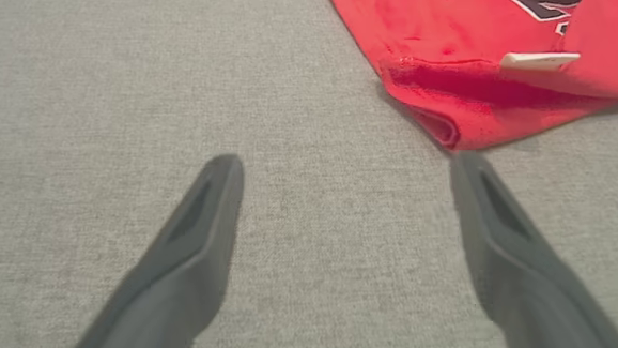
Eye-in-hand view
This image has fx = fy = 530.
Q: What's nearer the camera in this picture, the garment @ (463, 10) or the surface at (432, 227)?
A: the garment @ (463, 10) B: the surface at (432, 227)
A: B
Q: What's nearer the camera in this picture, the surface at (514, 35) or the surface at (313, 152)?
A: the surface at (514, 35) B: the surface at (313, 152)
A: B
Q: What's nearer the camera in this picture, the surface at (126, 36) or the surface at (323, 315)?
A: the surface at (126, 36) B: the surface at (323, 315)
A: B
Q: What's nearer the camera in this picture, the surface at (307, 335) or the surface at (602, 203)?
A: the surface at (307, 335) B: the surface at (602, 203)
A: A
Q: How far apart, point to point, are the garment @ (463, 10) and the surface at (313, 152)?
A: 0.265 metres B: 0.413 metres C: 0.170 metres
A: C
